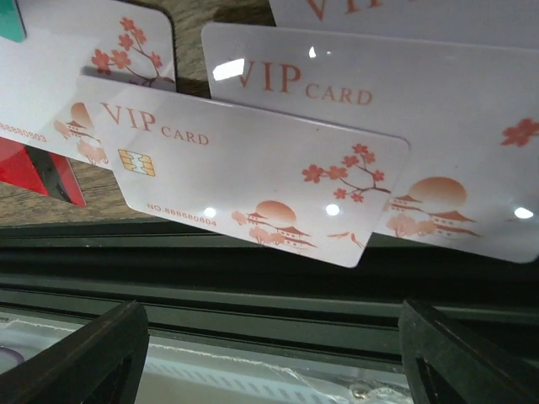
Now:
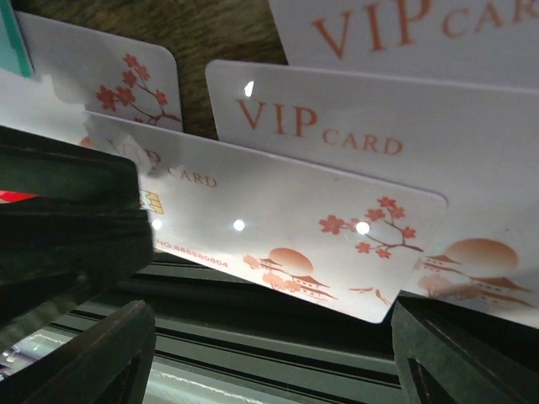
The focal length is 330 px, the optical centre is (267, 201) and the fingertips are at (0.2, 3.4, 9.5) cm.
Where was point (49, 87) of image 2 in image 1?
[42, 51]
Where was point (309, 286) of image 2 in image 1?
[292, 236]
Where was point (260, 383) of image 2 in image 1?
[246, 342]
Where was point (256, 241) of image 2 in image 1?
[244, 197]
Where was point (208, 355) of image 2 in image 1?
[194, 319]
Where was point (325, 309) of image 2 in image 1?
[306, 258]
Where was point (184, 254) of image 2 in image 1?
[174, 216]
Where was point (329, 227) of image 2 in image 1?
[311, 176]
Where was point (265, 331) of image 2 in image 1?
[251, 287]
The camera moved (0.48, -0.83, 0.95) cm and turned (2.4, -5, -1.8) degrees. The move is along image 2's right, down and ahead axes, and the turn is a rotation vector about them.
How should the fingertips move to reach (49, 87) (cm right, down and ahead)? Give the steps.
In image 1: (42, 51)
Lens distortion: small
Without the rotation = (42, 51) rotated by (-2.4, 5, 1.8) degrees = (90, 69)
Shift in x = 90 − 49 = 41 px
Pixels from centre = 90 − 267 = -177 px
Depth = (focal length × move right − pixels from centre × move ahead) ÷ shift = (330 × 0.48 − (-177) × 0.95) ÷ 41 = (158.4 − (-168.15)) ÷ 41 = 326.55 ÷ 41 = 8.0 cm
Right of the camera = (x − centre x) × depth ÷ focal length = (49 − 267) × 8.0 ÷ 330 = -5.3 cm
Down from the camera = (y − centre y) × depth ÷ focal length = (87 − 201) × 8.0 ÷ 330 = -2.8 cm
Offset = (right, down, depth) − fingertips = (-5.3, -2.8, 8.0) − (0.2, 3.4, 9.5) = (-5.5, -6.2, -1.5) cm
Between the fingers? no
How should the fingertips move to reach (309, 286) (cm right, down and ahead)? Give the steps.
In image 1: (292, 236)
Lens distortion: small
Without the rotation = (292, 236) rotated by (-2.4, 5, 1.8) degrees = (320, 252)
Shift in y = 252 − 286 = -34 px
Pixels from centre = 252 − 201 = 51 px
Depth = (focal length × move down − pixels from centre × move ahead) ÷ shift = (330 × (-0.83) − 51 × 0.95) ÷ (-34) = (-273.9 − 48.45) ÷ (-34) = -322.35 ÷ (-34) = 9.5 cm
Right of the camera = (x − centre x) × depth ÷ focal length = (309 − 267) × 9.5 ÷ 330 = 1.2 cm
Down from the camera = (y − centre y) × depth ÷ focal length = (286 − 201) × 9.5 ÷ 330 = 2.4 cm
Offset = (right, down, depth) − fingertips = (1.2, 2.4, 9.5) − (0.2, 3.4, 9.5) = (1.0, -1.0, 0.0) cm
Between the fingers? yes
